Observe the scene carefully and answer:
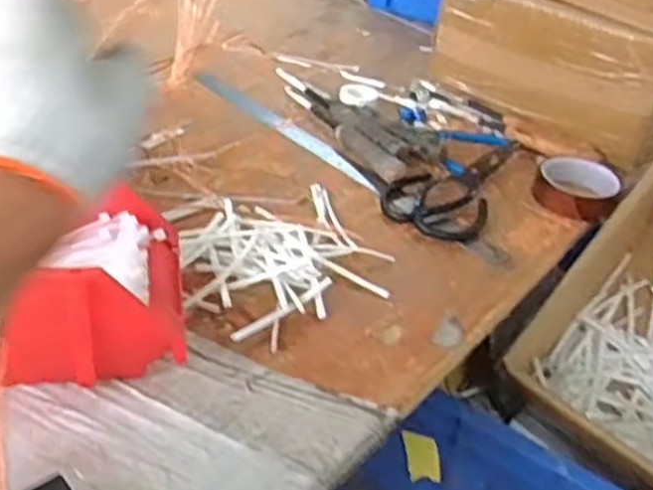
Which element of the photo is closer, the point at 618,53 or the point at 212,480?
the point at 212,480

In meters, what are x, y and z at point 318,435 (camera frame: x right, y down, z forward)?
(-0.007, 0.140, 0.572)

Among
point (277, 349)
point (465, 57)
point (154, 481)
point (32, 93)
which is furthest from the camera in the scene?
point (465, 57)

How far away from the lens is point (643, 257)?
943mm

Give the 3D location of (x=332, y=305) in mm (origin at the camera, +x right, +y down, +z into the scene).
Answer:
(4, 54, 688)

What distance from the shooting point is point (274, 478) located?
541mm

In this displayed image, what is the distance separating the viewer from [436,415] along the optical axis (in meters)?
0.762

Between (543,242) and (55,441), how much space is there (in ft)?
1.694

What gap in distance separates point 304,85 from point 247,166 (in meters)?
0.200

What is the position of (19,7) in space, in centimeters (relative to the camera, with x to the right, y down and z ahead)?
(-11.2, -8.7, 26.2)

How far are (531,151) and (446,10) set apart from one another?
0.745 ft

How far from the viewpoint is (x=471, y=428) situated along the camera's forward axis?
29.08 inches

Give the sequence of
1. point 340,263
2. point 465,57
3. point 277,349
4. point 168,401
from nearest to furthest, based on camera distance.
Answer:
point 168,401 → point 277,349 → point 340,263 → point 465,57

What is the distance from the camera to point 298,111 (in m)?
1.001

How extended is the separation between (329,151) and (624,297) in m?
0.386

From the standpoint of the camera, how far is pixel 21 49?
0.256m

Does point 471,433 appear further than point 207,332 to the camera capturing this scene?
Yes

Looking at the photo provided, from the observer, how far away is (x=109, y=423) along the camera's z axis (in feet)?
1.843

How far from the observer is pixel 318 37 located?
4.104ft

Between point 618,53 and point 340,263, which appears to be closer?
point 340,263

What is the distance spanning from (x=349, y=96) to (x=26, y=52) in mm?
781

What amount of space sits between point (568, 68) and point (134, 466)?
0.698 m

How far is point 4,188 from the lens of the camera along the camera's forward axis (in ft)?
0.732
